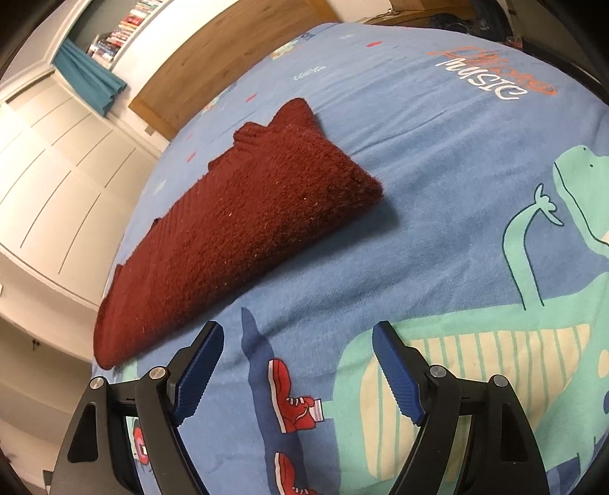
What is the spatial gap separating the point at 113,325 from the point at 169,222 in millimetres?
185

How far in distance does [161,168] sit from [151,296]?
0.929 m

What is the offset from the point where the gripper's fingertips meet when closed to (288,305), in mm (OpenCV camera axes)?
(-8, -8, 16)

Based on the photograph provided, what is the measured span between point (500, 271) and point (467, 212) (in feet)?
0.127

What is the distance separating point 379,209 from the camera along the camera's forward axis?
0.140 metres

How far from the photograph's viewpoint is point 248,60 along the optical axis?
42.41 inches

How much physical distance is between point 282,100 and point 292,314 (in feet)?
1.276

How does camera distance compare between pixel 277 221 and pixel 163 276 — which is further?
pixel 163 276

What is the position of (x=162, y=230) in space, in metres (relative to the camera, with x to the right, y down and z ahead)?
(-0.175, -0.037, 0.263)

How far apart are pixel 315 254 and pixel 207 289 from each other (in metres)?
0.082

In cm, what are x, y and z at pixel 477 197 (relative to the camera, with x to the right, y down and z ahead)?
(10.2, -3.6, 10.3)

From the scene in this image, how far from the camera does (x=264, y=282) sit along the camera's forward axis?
0.536 feet

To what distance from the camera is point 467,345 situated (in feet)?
0.265

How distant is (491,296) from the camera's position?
8.2cm

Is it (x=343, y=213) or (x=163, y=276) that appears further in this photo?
(x=163, y=276)

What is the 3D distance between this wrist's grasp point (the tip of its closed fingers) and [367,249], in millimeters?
57

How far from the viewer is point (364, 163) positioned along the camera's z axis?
0.165m

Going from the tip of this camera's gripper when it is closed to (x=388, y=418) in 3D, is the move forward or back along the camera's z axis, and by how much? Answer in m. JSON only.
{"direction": "back", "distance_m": 0.042}

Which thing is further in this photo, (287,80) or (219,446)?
(287,80)

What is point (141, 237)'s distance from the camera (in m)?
0.481

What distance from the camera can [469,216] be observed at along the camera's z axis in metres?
0.103

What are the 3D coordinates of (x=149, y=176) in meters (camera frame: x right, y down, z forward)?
(-1.175, -0.645, 1.482)

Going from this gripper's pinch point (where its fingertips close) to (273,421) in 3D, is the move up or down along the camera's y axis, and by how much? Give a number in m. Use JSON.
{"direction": "down", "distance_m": 0.060}

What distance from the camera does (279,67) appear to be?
2.072 ft

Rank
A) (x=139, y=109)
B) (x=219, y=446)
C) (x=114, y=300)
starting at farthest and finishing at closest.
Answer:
1. (x=139, y=109)
2. (x=114, y=300)
3. (x=219, y=446)

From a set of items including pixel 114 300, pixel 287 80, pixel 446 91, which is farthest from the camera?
pixel 287 80

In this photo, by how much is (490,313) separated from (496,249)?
0.109 ft
